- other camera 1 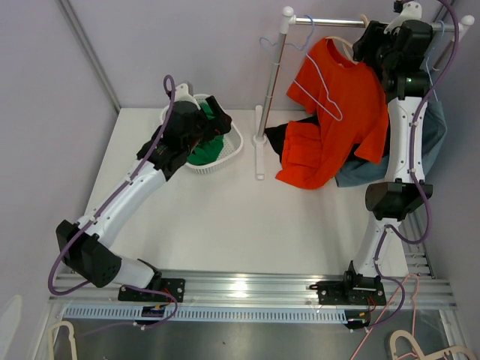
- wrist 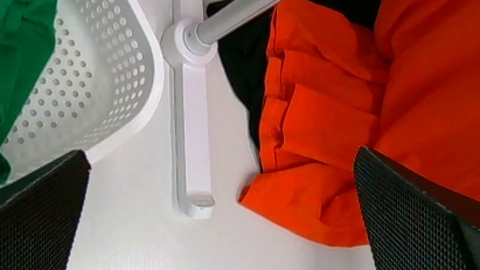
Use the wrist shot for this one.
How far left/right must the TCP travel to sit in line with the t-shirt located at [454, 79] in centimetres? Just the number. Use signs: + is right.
+25.2

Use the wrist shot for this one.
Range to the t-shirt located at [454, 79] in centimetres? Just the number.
49.1

